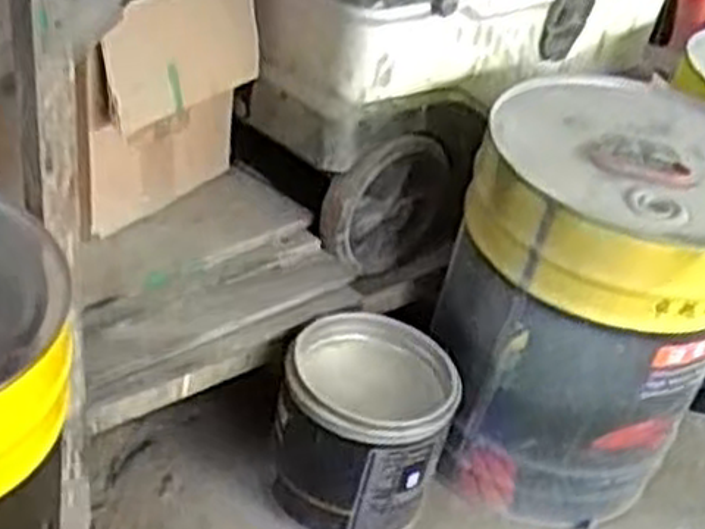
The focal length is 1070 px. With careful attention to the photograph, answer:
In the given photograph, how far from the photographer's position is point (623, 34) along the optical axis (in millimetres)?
1193

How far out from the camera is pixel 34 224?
704mm

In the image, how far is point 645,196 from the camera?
88.0 cm

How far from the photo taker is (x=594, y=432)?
95.6 centimetres

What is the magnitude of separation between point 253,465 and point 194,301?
0.601ft

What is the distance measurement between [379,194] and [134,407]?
0.310 m

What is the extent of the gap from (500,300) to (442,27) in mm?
239

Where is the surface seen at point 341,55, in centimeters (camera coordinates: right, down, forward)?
(-1.1, -17.3, 93.5)

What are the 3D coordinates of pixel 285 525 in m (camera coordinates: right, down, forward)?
(-0.063, 0.243, 0.976)

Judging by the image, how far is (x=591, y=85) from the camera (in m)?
1.013

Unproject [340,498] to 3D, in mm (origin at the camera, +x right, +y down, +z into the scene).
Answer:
(-11, 207, 928)

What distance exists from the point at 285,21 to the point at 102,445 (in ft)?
1.399

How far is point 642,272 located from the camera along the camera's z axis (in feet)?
2.744

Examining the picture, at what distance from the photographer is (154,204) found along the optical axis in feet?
3.261

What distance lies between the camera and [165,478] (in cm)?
99.8

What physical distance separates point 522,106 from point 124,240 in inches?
14.78

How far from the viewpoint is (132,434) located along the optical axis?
3.373 ft
